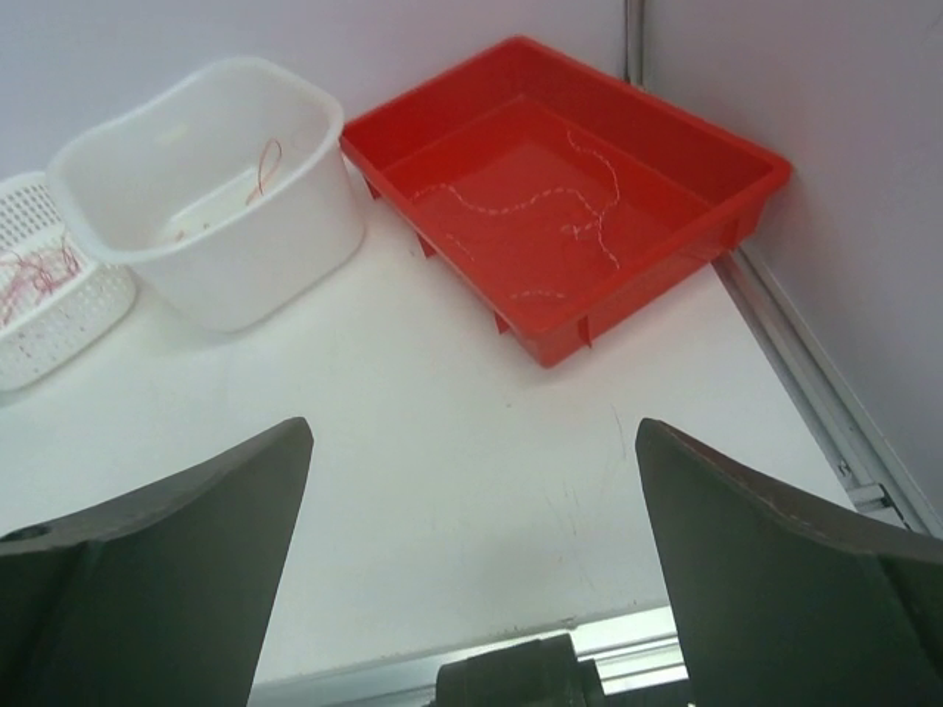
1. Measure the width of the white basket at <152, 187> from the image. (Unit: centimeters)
24.4 centimeters
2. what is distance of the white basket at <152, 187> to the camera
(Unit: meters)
0.761 meters
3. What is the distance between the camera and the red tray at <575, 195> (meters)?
0.654 meters
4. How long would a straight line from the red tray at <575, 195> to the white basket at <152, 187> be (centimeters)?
55.6 centimeters
